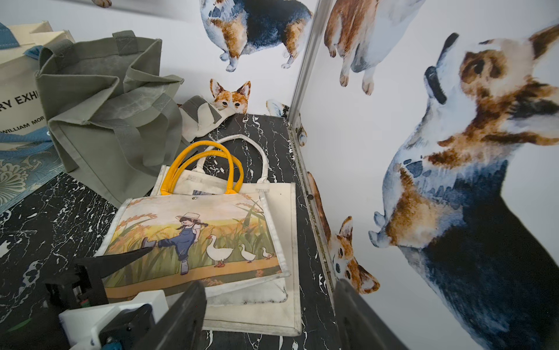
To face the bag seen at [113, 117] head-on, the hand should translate 30.8 centimetres to the left and 1.6 centimetres up.
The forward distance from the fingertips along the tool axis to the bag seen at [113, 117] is 32.1 centimetres.
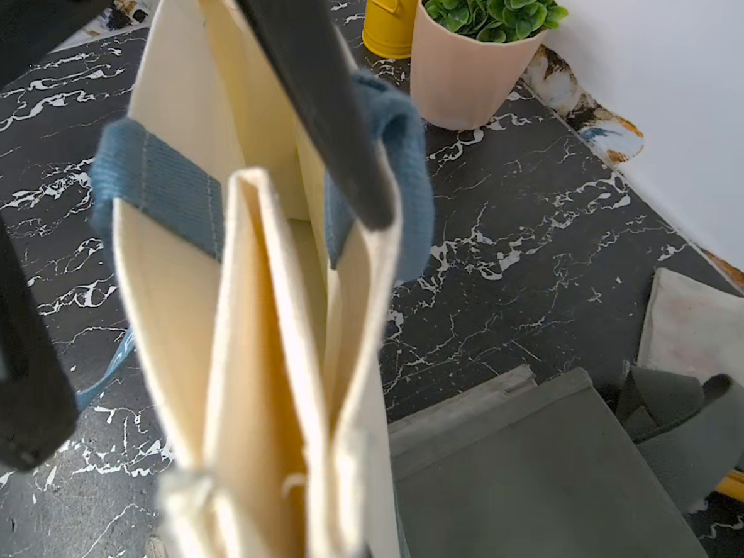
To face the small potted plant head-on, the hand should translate 16.1 centimetres to the right and 9.9 centimetres up.
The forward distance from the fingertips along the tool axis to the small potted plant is 39.0 centimetres.
